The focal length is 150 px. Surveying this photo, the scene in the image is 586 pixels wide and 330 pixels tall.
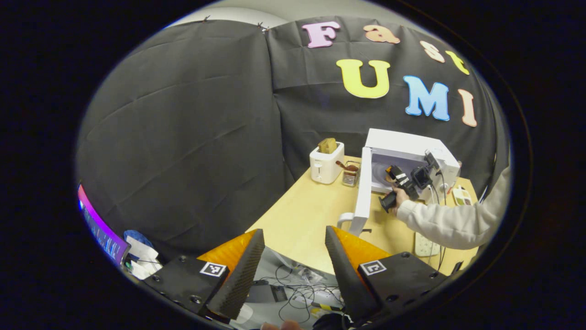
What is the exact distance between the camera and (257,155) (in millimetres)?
960

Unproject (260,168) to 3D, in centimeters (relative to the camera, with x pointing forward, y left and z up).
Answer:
(99.8, 23.8, -1.1)

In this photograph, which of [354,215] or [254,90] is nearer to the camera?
[354,215]

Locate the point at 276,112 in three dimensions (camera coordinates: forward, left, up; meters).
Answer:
(1.003, 0.134, 0.461)

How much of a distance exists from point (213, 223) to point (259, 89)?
1.042 m

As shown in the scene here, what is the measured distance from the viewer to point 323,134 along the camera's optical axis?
102.7cm

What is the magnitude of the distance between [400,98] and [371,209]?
0.814 meters

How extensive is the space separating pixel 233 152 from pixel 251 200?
0.403 m

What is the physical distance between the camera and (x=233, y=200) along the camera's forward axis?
2.843 ft

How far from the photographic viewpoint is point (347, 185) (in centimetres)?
74.1

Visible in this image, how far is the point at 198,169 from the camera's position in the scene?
0.658 metres

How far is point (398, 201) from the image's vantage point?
1.146 ft

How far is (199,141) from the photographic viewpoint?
0.633 metres

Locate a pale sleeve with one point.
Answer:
(448, 220)

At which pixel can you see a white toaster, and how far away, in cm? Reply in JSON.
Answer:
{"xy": [325, 162], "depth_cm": 69.1}

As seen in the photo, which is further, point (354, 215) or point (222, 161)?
point (222, 161)

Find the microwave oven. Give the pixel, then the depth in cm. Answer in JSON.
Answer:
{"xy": [408, 151], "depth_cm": 45.0}

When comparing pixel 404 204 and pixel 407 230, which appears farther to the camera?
pixel 407 230

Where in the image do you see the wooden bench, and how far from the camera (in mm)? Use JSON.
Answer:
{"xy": [311, 215], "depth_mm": 594}

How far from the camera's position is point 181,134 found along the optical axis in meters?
0.545

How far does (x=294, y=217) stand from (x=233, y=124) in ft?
2.185
